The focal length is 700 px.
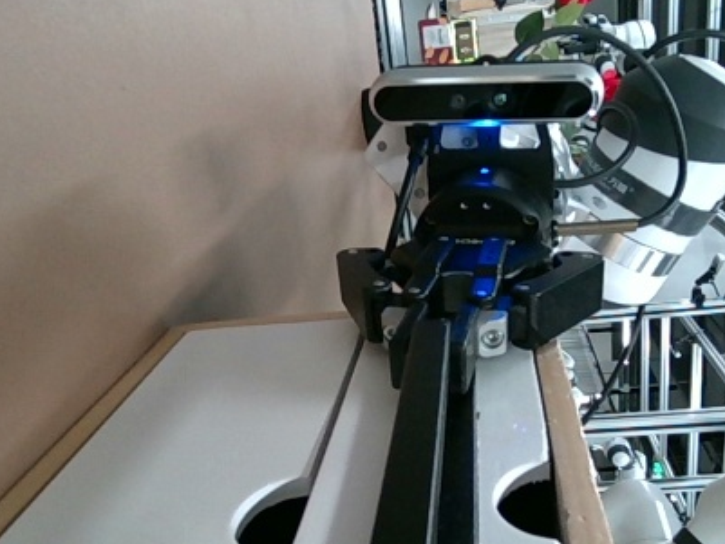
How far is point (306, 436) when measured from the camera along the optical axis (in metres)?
0.266

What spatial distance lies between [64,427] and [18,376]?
0.036 meters

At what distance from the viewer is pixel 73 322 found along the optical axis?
12.35 inches

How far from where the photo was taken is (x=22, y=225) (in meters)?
0.288

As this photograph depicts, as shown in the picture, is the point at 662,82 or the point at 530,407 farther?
the point at 662,82

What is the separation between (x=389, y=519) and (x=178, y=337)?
25.9cm

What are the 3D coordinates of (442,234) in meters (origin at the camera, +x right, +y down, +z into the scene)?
(0.040, -0.018, 0.347)

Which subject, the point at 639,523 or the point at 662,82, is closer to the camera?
the point at 662,82

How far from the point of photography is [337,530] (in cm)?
20.8

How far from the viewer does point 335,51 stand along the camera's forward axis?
969 mm

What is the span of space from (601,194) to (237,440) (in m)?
0.316

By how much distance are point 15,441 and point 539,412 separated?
0.196 metres

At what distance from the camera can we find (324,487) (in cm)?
22.9

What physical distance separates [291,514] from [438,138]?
0.209 meters

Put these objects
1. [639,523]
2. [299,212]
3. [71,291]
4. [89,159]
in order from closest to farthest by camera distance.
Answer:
[71,291], [89,159], [299,212], [639,523]

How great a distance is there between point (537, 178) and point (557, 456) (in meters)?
0.183

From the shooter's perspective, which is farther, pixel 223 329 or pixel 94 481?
pixel 223 329

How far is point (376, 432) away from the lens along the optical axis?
0.256 meters

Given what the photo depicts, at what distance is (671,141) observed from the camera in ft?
1.473

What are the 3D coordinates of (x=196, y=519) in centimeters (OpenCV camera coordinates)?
(-5.5, 8.3, 23.2)

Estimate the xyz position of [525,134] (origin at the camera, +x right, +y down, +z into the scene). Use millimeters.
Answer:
(84, -70, 363)

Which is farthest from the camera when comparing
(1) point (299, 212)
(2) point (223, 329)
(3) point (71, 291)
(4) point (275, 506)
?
(1) point (299, 212)

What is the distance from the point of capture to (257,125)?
59.9 centimetres
